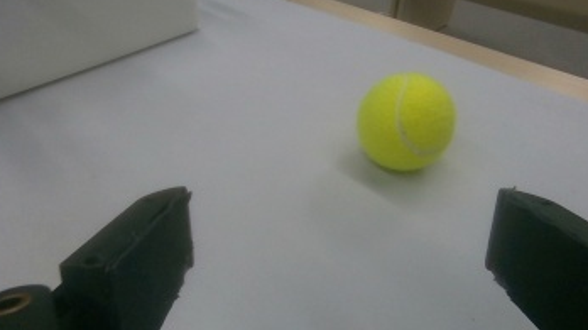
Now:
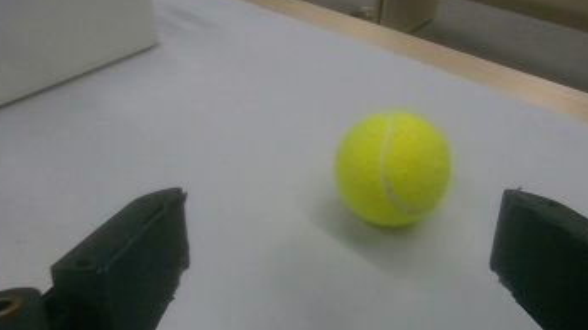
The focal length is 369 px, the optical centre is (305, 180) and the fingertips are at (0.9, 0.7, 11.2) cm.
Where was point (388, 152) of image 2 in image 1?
[403, 102]
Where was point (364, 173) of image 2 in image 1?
[382, 120]
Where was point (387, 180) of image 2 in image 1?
[402, 125]
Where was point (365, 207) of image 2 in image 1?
[382, 152]
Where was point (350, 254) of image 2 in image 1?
[369, 193]
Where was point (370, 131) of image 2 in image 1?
[388, 86]
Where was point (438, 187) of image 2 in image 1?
[444, 133]
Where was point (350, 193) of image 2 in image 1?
[369, 140]
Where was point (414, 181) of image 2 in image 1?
[424, 126]
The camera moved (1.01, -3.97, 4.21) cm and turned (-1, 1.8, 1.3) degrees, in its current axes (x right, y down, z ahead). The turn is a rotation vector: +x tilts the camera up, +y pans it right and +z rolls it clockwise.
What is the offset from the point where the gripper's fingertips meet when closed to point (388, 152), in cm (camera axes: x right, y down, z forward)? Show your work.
Match in image 1: (403, 102)
Lens distortion: small
Corrected for the turn = (403, 102) rotated by (1, -1.8, -1.3) degrees = (389, 94)
Parallax in y = 94 - 152 = -58 px
Pixels from centre = 94 - 180 = -86 px
Depth = (focal length * move down - pixels from centre * move ahead) / parallax = (369 * (-3.97) - (-86) * 4.21) / (-58) = (-1464.93 - (-362.06)) / (-58) = -1102.87 / (-58) = 19.0 cm
Right of the camera = (x - centre x) * depth / focal length = (388 - 305) * 19.0 / 369 = 4.3 cm
Down from the camera = (y - centre y) * depth / focal length = (152 - 180) * 19.0 / 369 = -1.4 cm
From the fingertips = (right, down, depth) - fingertips = (4.3, -1.4, 19.0) - (0.9, 0.7, 11.2) = (3.4, -2.1, 7.8) cm
Between the fingers? no
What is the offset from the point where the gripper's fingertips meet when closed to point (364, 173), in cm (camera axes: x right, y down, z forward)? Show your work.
Match in image 1: (382, 120)
Lens distortion: small
Corrected for the turn = (382, 120) rotated by (1, -1.8, -1.3) degrees = (369, 112)
Parallax in y = 112 - 173 = -61 px
Pixels from centre = 112 - 180 = -68 px
Depth = (focal length * move down - pixels from centre * move ahead) / parallax = (369 * (-3.97) - (-68) * 4.21) / (-61) = (-1464.93 - (-286.28)) / (-61) = -1178.65 / (-61) = 19.3 cm
Right of the camera = (x - centre x) * depth / focal length = (364 - 305) * 19.3 / 369 = 3.1 cm
Down from the camera = (y - centre y) * depth / focal length = (173 - 180) * 19.3 / 369 = -0.4 cm
From the fingertips = (right, down, depth) - fingertips = (3.1, -0.4, 19.3) - (0.9, 0.7, 11.2) = (2.2, -1.1, 8.1) cm
Between the fingers? no
